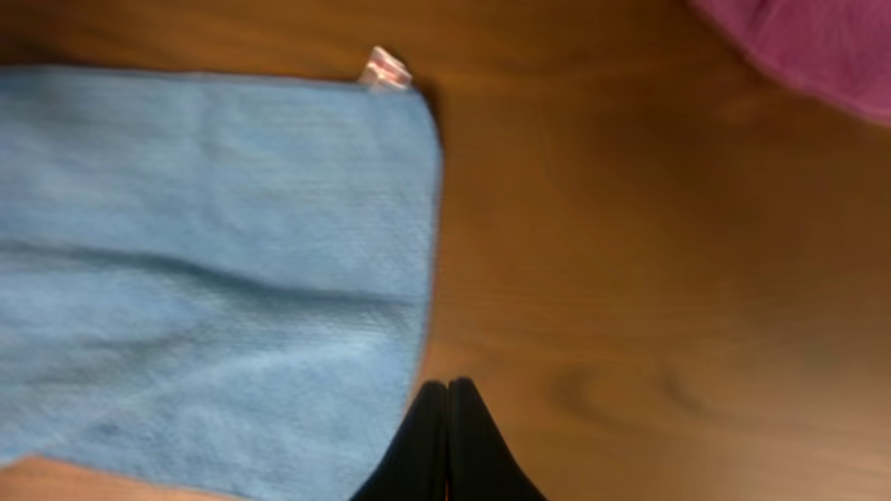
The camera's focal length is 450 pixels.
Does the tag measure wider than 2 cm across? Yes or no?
Yes.

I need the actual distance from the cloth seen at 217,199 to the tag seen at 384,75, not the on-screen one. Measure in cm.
The distance from the cloth seen at 217,199 to the tag seen at 384,75 is 13.7 cm.

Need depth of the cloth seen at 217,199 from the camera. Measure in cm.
The cloth seen at 217,199 has a depth from the camera of 29.5 cm.

